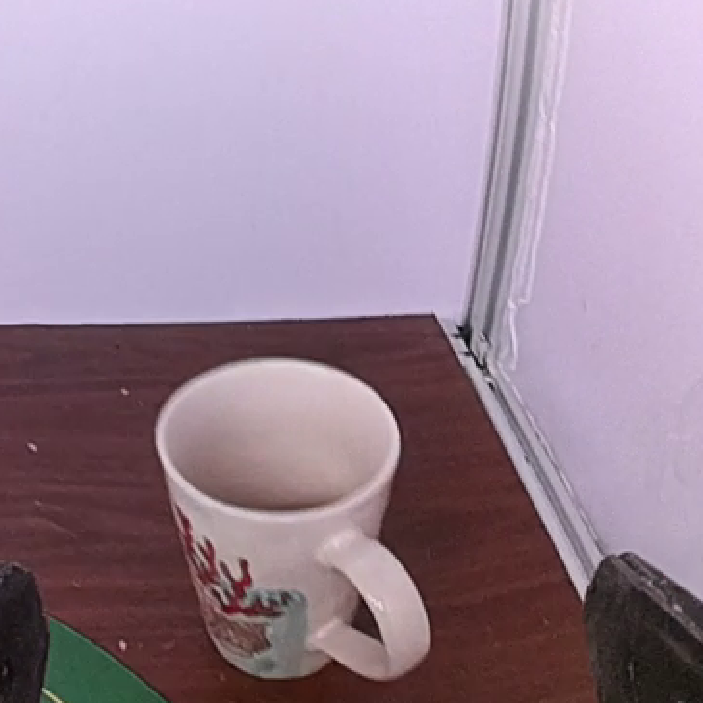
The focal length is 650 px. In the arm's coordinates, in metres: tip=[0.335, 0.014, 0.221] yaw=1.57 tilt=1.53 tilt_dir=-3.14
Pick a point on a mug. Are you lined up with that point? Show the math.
Mug: pixel (278, 445)
Going straight down, the gripper lands: below the picture
Gap right in the picture: about -0.013 m
Gap up in the picture: about 0.159 m
Picture right, in the arm's axes = (cos(yaw), sin(yaw)) = (cos(1.57), sin(1.57)) = (0.001, 1.000)
Picture up, in the arm's axes = (-sin(yaw), cos(yaw)) = (-1.000, 0.001)
Move = gap right * picture right + gap up * picture up = -0.013 * (0.001, 1.000) + 0.159 * (-1.000, 0.001) = (-0.159, -0.013) m
Target = tip + move = (0.335, 0.014) + (-0.159, -0.013) = (0.176, 0.001) m
Length of the move = sqrt((-0.159)^2 + (-0.013)^2) = 0.160 m
Lined up (within 0.02 m)? 0.160 >= 0.02, so no
